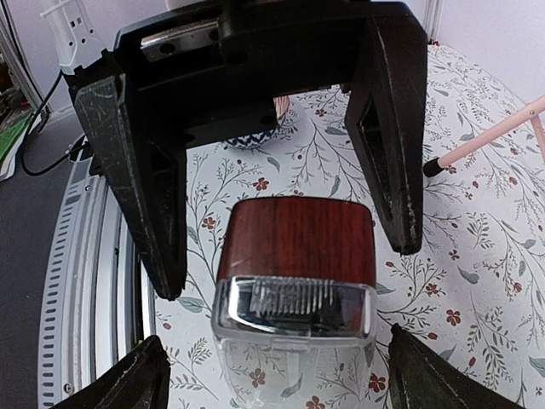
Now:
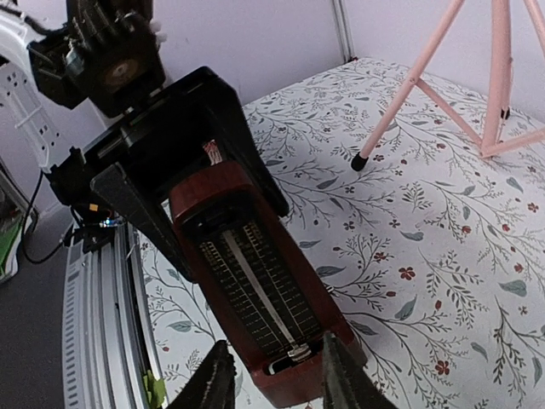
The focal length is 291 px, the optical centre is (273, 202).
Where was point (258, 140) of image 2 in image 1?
[320, 98]
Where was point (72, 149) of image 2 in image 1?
[105, 51]
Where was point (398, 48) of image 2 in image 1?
[488, 52]
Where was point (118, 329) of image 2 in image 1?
[113, 283]
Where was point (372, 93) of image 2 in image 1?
[452, 89]
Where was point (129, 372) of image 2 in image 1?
[117, 337]
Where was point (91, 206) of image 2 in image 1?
hidden
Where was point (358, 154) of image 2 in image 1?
[436, 160]
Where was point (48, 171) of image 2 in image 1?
[71, 72]
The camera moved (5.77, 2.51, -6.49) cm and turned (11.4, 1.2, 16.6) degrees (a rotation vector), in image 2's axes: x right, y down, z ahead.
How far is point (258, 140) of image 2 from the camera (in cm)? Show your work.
Same point in image 1: (320, 98)
Lens distortion: too large to triangulate
Estimated depth ≈ 54.2 cm
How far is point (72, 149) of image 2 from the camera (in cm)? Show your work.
Same point in image 1: (105, 51)
Lens distortion: too large to triangulate
Estimated depth ≈ 40.9 cm
